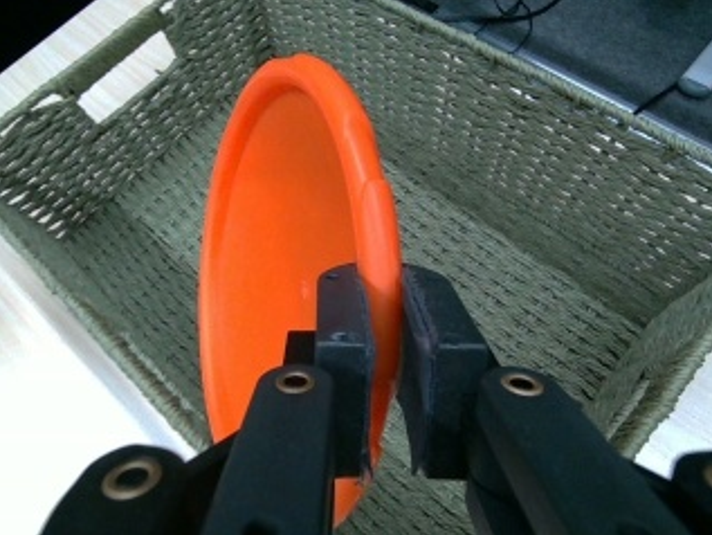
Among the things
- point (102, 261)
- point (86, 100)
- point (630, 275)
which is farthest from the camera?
point (86, 100)

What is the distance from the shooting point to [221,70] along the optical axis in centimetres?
40.2

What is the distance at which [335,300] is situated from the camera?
3.47 inches

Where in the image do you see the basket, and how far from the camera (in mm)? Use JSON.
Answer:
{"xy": [582, 142], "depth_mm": 284}

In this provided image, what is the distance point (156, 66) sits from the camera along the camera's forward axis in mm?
465

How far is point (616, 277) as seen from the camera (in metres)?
0.34

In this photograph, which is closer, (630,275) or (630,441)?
(630,441)

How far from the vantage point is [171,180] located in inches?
15.84

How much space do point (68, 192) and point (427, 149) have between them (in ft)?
0.92

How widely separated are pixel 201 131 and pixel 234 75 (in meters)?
0.06

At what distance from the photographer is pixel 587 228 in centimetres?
33.4

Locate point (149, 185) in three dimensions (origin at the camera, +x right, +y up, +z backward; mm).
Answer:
(-174, 69, -402)

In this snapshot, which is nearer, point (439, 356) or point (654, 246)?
point (439, 356)

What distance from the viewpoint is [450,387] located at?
0.07 m

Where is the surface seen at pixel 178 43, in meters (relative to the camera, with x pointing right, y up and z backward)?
(-0.133, 0.167, -0.356)

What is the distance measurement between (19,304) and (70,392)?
0.310 ft

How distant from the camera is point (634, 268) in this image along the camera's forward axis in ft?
1.08

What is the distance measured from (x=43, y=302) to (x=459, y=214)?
333mm
